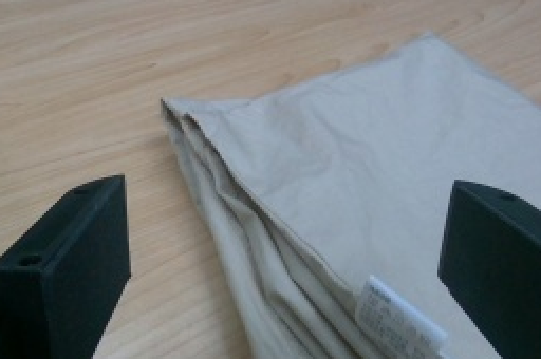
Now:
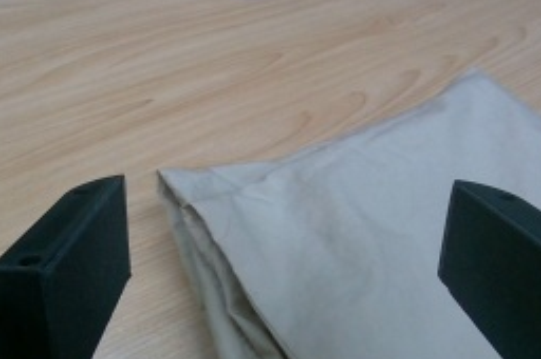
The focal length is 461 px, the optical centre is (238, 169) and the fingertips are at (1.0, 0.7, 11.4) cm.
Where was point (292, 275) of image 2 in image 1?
[269, 163]
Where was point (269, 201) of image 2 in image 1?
[252, 120]
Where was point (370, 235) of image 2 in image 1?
[332, 136]
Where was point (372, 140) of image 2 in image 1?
[338, 77]
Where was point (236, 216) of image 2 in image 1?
[224, 125]
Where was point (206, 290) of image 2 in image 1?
[200, 184]
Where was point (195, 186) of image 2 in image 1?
[192, 108]
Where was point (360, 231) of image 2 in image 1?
[323, 133]
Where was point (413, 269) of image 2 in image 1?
[366, 162]
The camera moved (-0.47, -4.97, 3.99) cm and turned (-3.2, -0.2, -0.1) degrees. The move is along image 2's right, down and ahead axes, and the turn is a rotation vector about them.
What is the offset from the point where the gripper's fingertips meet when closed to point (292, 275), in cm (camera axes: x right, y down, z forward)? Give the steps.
Match in image 1: (269, 163)
Lens distortion: small
Corrected for the turn = (269, 163) rotated by (3.2, 0.2, 0.1) degrees = (271, 137)
Disparity in y = 137 − 275 = -138 px
Pixels from centre = 137 − 169 = -32 px
Depth = (focal length × move down − pixels from centre × move ahead) ÷ disparity = (461 × (-4.97) − (-32) × 3.99) ÷ (-138) = (-2291.17 − (-127.68)) ÷ (-138) = -2163.49 ÷ (-138) = 15.7 cm
Right of the camera = (x − centre x) × depth ÷ focal length = (292 − 238) × 15.7 ÷ 461 = 1.8 cm
Down from the camera = (y − centre y) × depth ÷ focal length = (275 − 169) × 15.7 ÷ 461 = 3.6 cm
Offset = (right, down, depth) − fingertips = (1.8, 3.6, 15.7) − (1.0, 0.7, 11.4) = (0.8, 2.9, 4.3) cm
Between the fingers? no
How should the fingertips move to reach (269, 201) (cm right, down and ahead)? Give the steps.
Match in image 1: (252, 120)
Lens distortion: small
Corrected for the turn = (252, 120) rotated by (3.2, 0.2, 0.1) degrees = (254, 94)
Disparity in y = 94 − 201 = -107 px
Pixels from centre = 94 − 169 = -75 px
Depth = (focal length × move down − pixels from centre × move ahead) ÷ disparity = (461 × (-4.97) − (-75) × 3.99) ÷ (-107) = (-2291.17 − (-299.25)) ÷ (-107) = -1991.92 ÷ (-107) = 18.6 cm
Right of the camera = (x − centre x) × depth ÷ focal length = (269 − 238) × 18.6 ÷ 461 = 1.3 cm
Down from the camera = (y − centre y) × depth ÷ focal length = (201 − 169) × 18.6 ÷ 461 = 1.3 cm
Offset = (right, down, depth) − fingertips = (1.3, 1.3, 18.6) − (1.0, 0.7, 11.4) = (0.3, 0.6, 7.2) cm
Between the fingers? no
